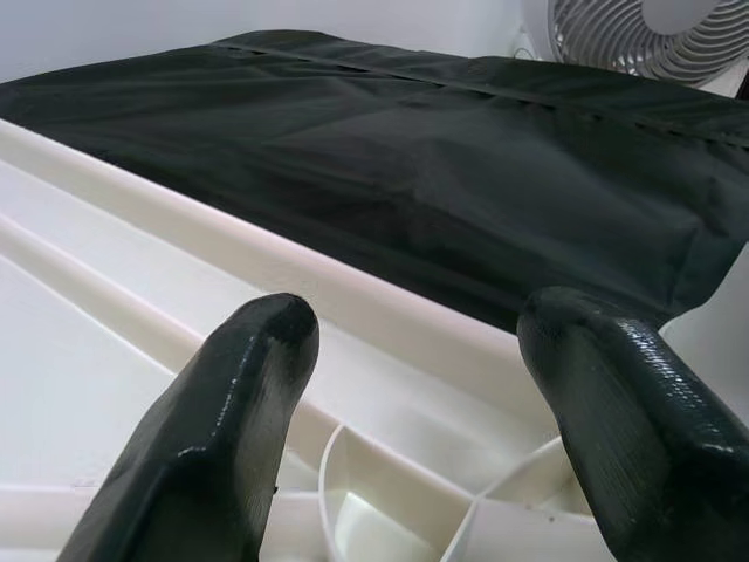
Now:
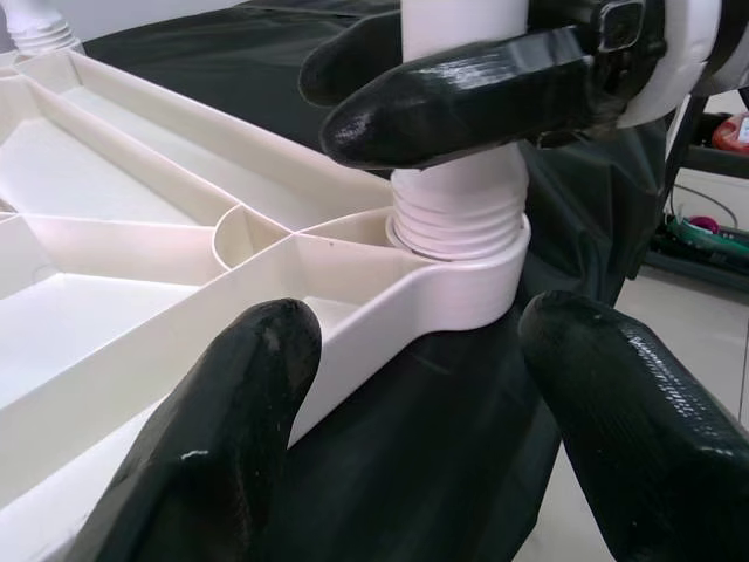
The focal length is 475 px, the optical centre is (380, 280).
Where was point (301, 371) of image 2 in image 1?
on the gripper
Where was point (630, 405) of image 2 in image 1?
on the gripper
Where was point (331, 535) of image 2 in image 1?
out of view
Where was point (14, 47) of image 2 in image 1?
out of view
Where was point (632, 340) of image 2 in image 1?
on the gripper
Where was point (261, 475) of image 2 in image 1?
on the gripper
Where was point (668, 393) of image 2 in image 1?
on the gripper
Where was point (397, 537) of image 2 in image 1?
out of view
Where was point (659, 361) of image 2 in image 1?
on the gripper
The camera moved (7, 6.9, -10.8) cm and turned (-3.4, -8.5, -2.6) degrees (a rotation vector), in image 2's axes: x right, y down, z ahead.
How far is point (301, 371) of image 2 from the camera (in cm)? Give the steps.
Same point in image 1: it moves with the camera, so can't triangulate
Depth by eye ≈ 8.8 cm
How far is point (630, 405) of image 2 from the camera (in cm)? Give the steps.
Same point in image 1: it moves with the camera, so can't triangulate
Depth by eye ≈ 6.5 cm
